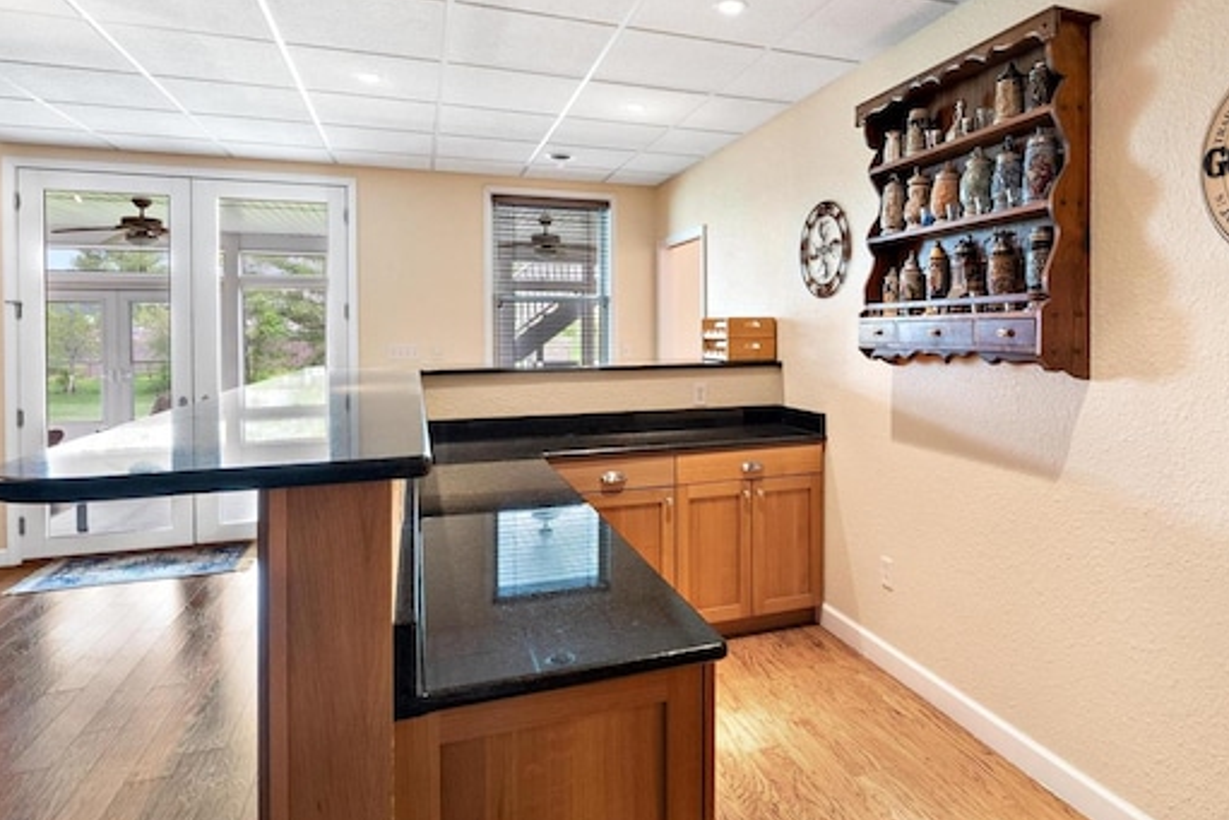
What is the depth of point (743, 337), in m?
3.754
